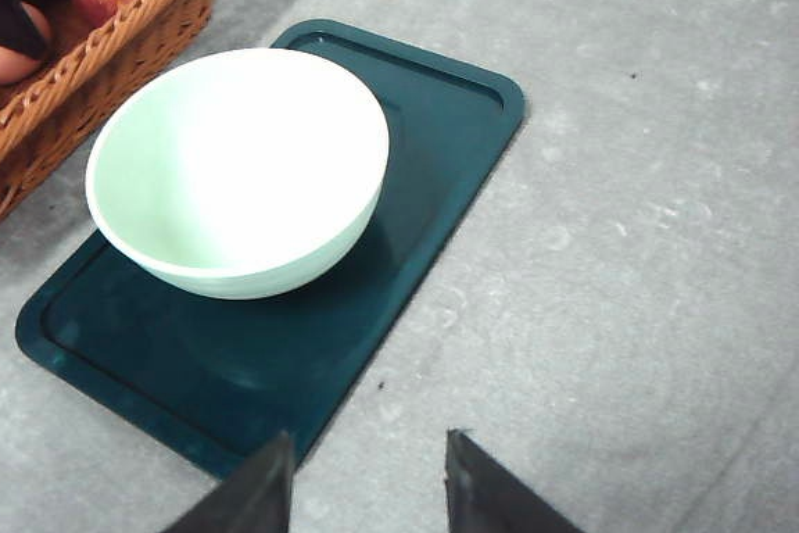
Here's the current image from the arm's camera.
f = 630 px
how far between the tray near (439,125) and the bowl near (240,170)
A rough figure will do.
Answer:
Close to 11 cm.
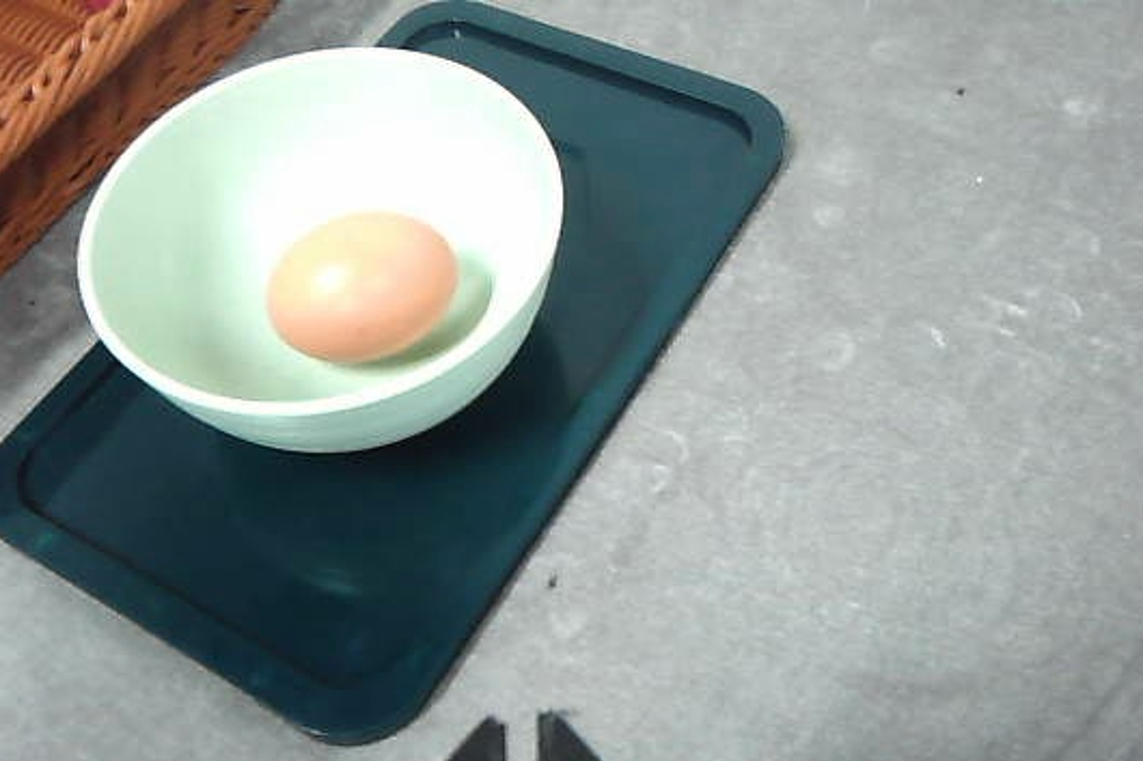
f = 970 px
how far between the tray near (458,537) and the tan egg near (361,283)
A rough figure will do.
Answer:
Close to 8 cm.
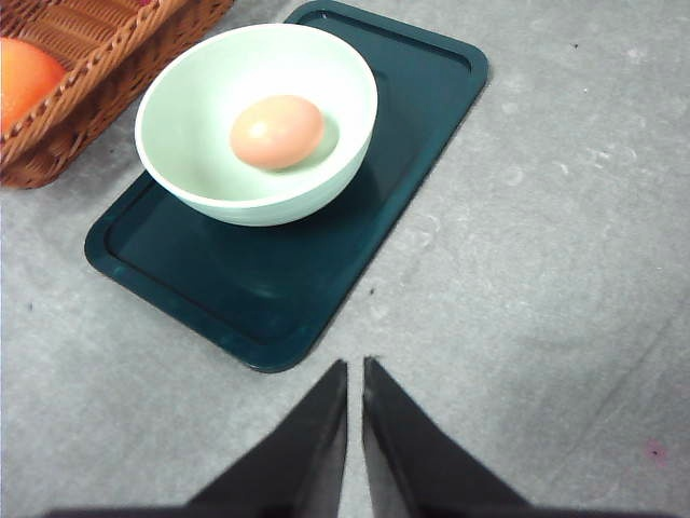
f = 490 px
how far between the green bowl near (189,124) and the tray near (271,292)
A rough figure will do.
Answer:
Close to 12 cm.
